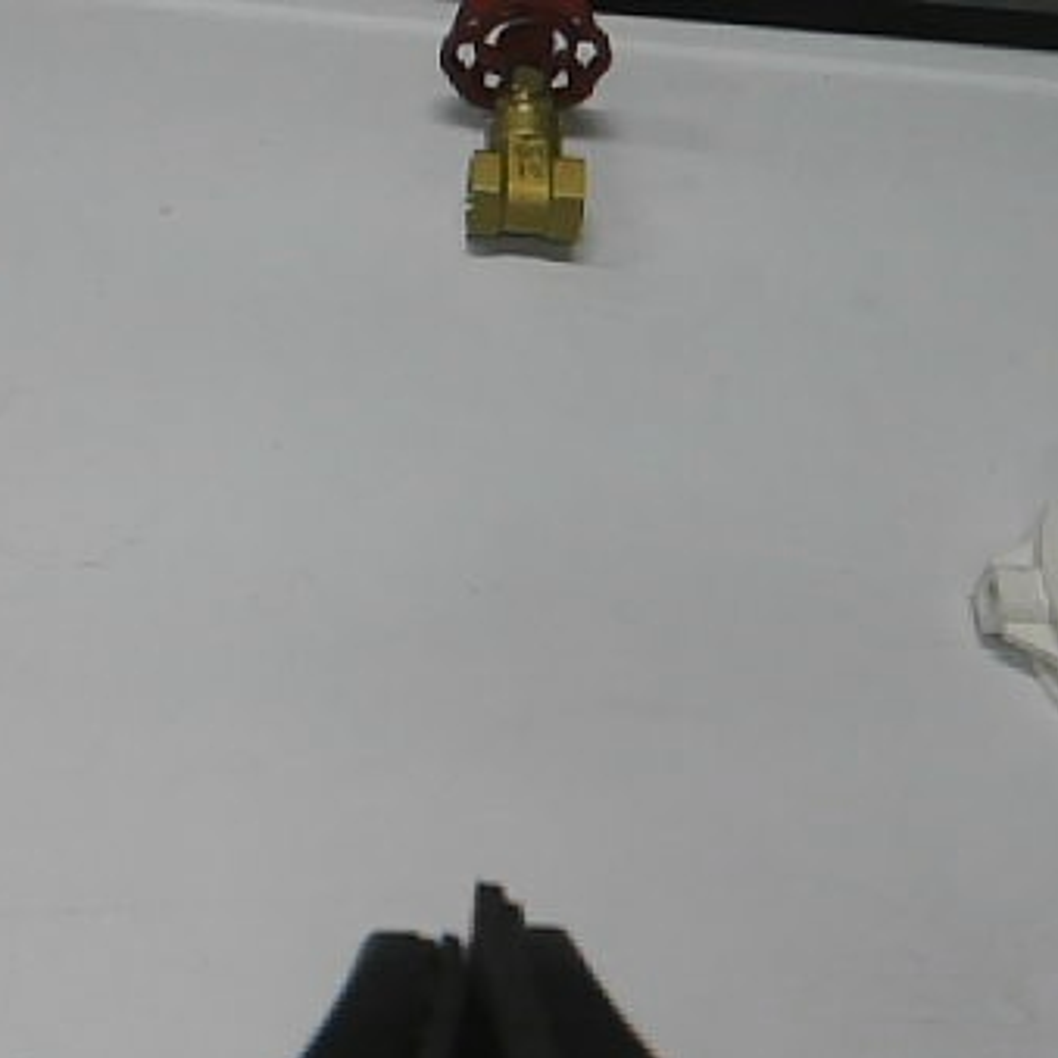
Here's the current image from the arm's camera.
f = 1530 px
Input: 60 mm: is the brass valve @ (525,188) wider than that?
Output: No.
Input: What is the distance between the camera and the brass valve @ (525,188) in mm?
Output: 448 mm.
